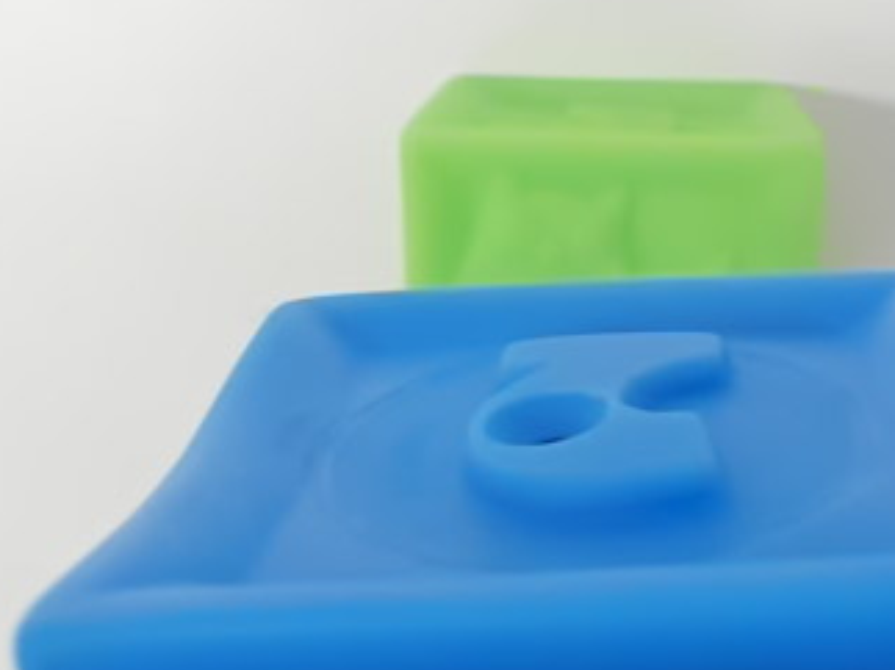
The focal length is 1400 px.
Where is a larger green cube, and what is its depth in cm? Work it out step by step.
Pixel: (533, 175)
Endpoints: (405, 181), (824, 181)
Span in the image = 824 - 405 = 419 px
True span ≈ 5.3 cm
Distance = focal length × true span / span in the image = 1400 × 5.3 / 419 = 17.7 cm
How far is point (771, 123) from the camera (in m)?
0.19
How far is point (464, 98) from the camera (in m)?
0.21
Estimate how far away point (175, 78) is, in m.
0.23
